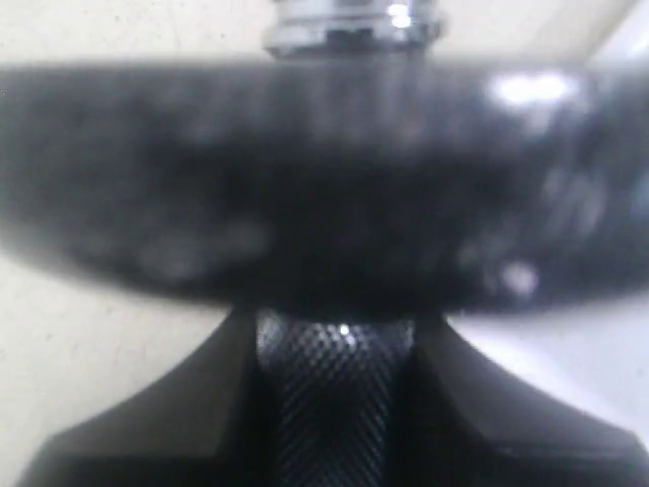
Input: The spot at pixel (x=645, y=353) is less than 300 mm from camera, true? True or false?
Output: True
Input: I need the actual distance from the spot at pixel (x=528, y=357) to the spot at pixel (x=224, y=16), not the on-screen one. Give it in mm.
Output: 142
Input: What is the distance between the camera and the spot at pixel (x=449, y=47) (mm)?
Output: 150
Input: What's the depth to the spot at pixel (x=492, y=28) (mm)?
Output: 147
